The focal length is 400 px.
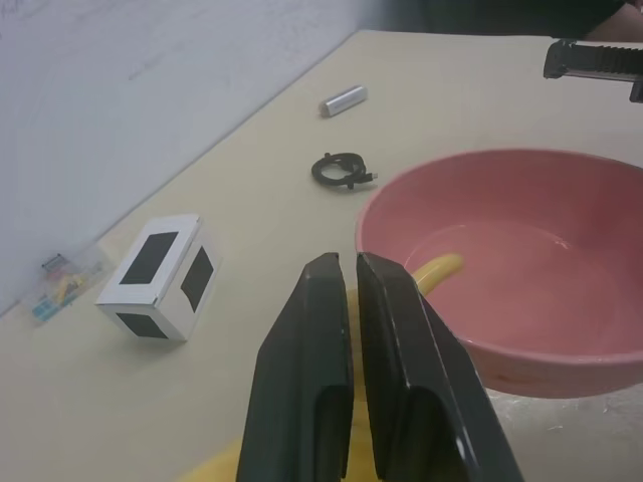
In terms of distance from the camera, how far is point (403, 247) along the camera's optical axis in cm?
21.3

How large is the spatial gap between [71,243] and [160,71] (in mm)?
279

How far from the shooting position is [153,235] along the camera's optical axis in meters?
0.420

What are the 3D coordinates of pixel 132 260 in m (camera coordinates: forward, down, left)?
(0.399, 0.019, 0.190)

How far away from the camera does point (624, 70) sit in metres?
0.172

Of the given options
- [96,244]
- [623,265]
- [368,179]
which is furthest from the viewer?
[96,244]

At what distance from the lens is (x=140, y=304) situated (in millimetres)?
354

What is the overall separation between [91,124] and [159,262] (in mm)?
278

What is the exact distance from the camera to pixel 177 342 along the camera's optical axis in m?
0.403

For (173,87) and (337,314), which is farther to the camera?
(173,87)

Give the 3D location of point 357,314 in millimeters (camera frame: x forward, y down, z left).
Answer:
(91, 17, -8)

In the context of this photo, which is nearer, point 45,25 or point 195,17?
point 45,25

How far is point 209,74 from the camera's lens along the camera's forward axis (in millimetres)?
642

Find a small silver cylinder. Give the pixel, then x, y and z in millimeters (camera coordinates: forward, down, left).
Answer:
(343,98), at (651, -235, -37)

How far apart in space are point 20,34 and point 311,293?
56.3cm

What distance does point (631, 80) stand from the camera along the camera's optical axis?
174 millimetres

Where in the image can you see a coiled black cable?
[343,170]

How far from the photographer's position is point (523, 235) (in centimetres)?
21.5
